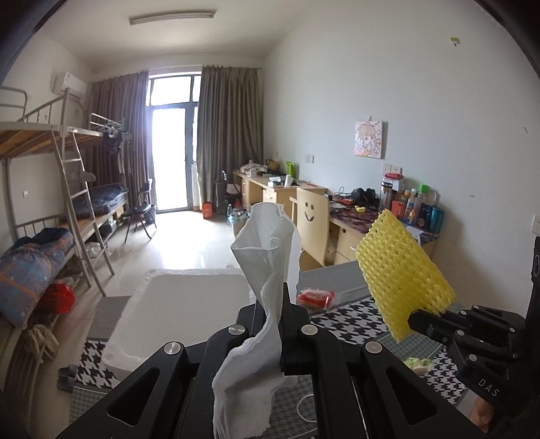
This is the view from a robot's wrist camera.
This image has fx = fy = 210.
1. Could you estimate how far the surface at [331, 109] is from the camera? Measure in centimeters.
171.9 cm
2. From the camera, how far is the desk located at [347, 236]? Measure in centimeters.
102.7 cm
3. How far off is the red packet located at [315, 298] from whoever took this picture? Measure in centimeters.
44.6 cm
4. Compared with the table located at [354, 324], is the wooden chair located at [311, 226] farther from the camera? (yes/no)
Yes
5. What's the distance to the surface at [398, 203] from the camera position? Measure in centimeters.
110.8 cm
